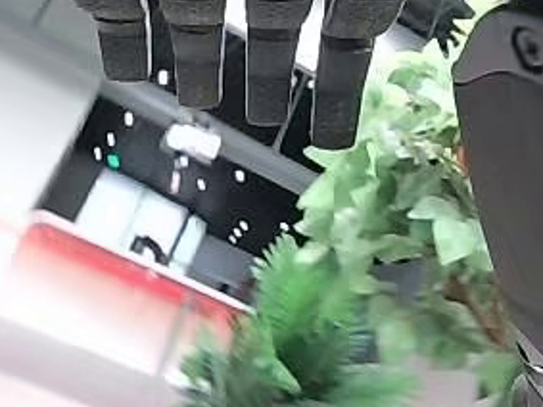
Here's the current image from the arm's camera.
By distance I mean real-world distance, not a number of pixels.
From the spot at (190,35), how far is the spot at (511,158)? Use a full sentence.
The spot at (190,35) and the spot at (511,158) sit about 3.9 inches from each other.

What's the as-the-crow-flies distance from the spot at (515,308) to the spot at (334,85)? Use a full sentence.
The real-world distance between the spot at (515,308) and the spot at (334,85) is approximately 3.3 inches.

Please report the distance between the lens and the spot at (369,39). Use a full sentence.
The range from the camera to the spot at (369,39) is 5.9 inches.

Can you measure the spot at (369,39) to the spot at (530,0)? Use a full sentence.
The spot at (530,0) lies at a distance from the spot at (369,39) of about 3.4 inches.

